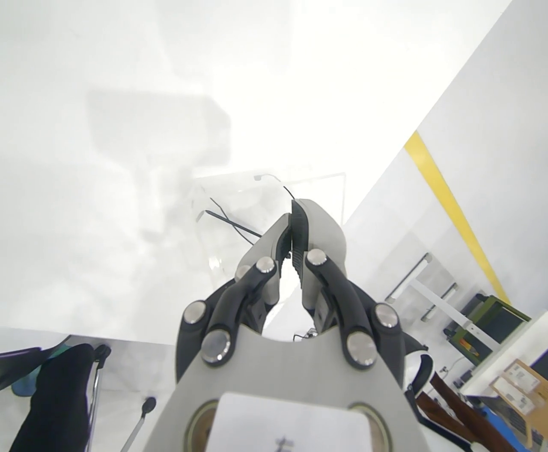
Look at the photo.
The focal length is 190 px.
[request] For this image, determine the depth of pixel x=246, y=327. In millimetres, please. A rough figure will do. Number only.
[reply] 66
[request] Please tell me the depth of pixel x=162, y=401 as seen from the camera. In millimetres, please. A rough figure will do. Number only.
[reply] 1062
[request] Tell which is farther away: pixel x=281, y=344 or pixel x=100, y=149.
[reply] pixel x=100, y=149
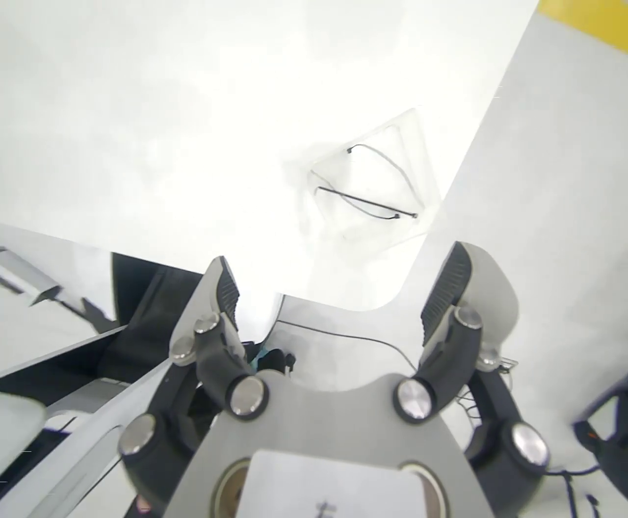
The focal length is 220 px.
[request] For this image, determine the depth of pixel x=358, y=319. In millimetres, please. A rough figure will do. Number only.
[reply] 1092
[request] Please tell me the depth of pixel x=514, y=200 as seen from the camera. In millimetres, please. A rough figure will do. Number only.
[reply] 853
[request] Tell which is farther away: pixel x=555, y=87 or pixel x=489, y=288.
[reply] pixel x=555, y=87
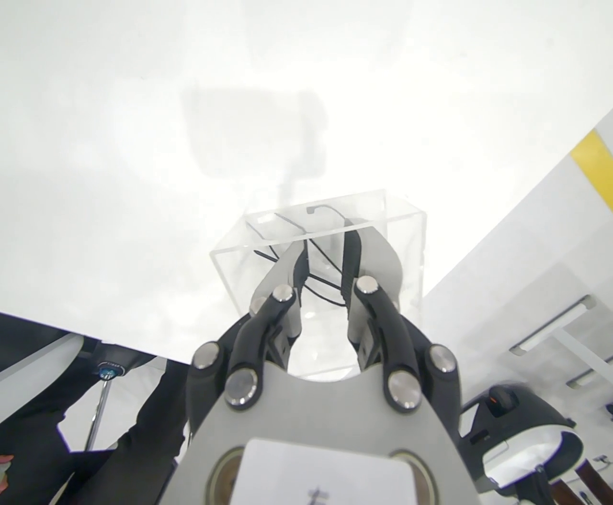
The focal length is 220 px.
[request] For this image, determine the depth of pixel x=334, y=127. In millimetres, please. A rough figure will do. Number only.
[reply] 113
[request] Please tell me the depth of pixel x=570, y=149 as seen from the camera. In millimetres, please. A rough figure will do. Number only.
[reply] 129
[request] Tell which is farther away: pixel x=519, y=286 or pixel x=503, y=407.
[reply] pixel x=503, y=407
